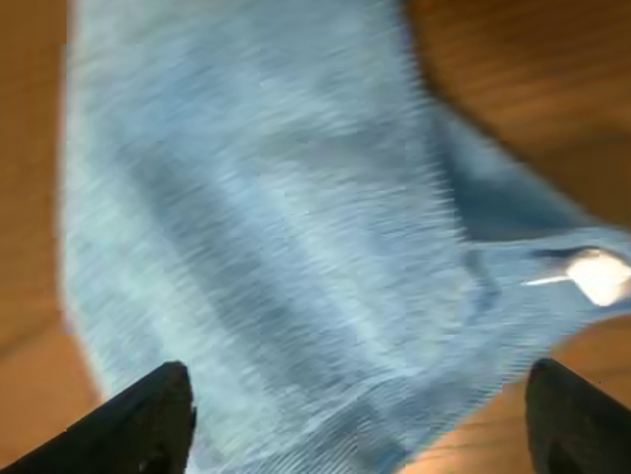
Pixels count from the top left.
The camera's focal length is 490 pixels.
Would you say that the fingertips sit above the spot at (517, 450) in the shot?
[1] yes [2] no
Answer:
[1]
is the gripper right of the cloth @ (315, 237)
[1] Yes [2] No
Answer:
[1]
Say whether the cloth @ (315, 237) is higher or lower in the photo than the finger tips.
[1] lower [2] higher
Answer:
[2]
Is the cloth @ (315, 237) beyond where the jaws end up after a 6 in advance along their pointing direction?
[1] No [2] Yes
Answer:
[1]
